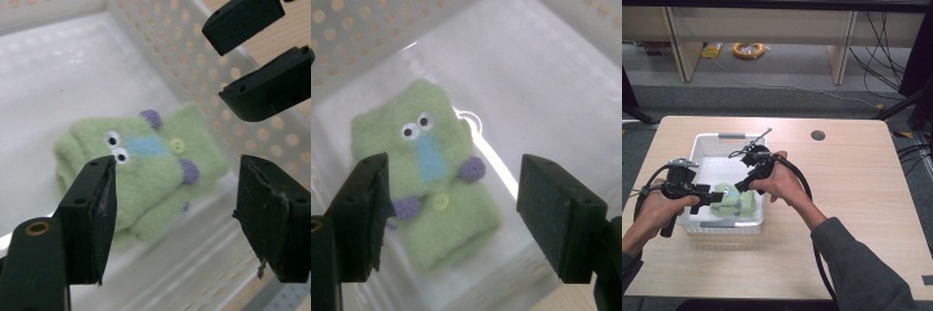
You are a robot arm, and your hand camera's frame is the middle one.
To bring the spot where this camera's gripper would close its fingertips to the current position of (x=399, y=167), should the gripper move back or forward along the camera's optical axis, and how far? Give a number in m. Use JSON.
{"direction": "forward", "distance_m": 0.052}

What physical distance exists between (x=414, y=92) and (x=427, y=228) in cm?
8.4

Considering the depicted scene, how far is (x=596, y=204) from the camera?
2.92 inches

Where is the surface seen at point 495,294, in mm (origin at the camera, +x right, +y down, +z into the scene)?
(14, 68, 140)

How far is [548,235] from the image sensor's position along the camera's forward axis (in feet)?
0.283

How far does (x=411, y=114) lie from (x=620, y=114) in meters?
0.156

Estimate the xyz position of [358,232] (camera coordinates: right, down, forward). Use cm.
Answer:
(-2.7, 1.9, 6.7)

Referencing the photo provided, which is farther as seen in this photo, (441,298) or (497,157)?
(497,157)

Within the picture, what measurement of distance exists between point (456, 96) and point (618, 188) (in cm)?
13.2

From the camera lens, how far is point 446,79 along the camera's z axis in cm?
23.7

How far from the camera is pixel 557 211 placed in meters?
0.081

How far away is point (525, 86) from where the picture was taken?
23.4 centimetres

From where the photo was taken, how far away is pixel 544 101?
229mm

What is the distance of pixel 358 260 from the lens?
0.223ft

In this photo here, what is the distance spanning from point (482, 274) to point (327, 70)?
193mm

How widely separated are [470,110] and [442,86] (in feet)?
0.109

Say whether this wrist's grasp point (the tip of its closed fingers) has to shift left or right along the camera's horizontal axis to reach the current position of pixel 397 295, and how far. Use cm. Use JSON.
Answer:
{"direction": "left", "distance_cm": 4.0}

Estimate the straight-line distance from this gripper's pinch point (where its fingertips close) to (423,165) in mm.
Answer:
58

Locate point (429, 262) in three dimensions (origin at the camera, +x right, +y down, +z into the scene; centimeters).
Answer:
(-2.1, 6.0, 15.7)

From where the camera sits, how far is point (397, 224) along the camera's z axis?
0.167 metres

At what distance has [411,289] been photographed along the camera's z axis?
0.187 metres

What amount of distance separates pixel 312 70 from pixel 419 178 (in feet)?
0.416

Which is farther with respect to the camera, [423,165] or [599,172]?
[599,172]

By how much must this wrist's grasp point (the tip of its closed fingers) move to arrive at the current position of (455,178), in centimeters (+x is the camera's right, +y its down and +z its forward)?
(-0.1, 0.7, 6.0)

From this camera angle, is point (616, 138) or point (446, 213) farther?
point (616, 138)

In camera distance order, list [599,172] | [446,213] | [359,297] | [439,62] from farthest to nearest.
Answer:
[439,62], [599,172], [359,297], [446,213]

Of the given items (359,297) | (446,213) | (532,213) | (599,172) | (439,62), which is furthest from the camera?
(439,62)
